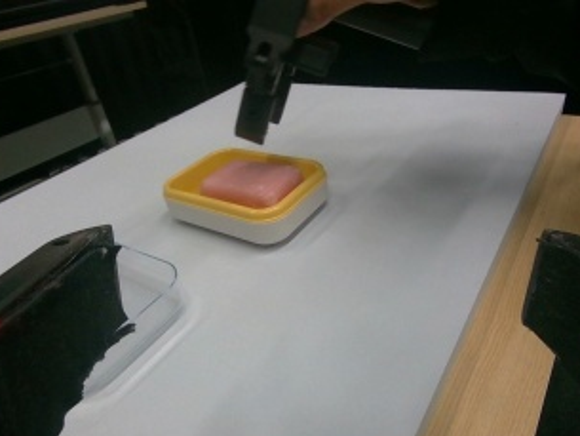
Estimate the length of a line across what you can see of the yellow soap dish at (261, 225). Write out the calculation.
Real size ≈ 13.7 cm
Opposite edges: (167, 183), (319, 206)
Size in pixels = √((319 − 167)² + (206 − 183)²) = 154 px
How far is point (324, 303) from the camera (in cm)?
26.9
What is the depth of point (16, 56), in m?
1.81
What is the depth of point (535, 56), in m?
0.29
